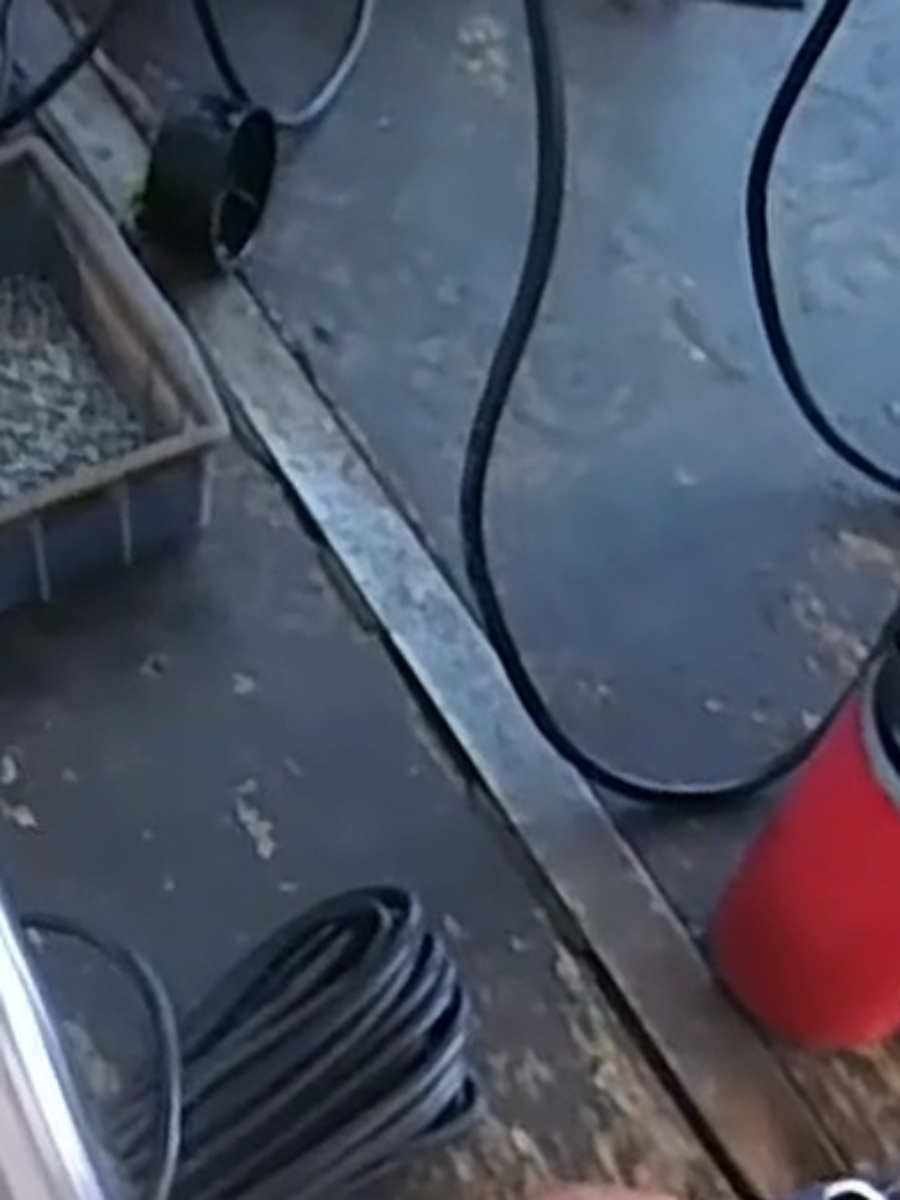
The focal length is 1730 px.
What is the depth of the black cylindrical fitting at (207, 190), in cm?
76.4
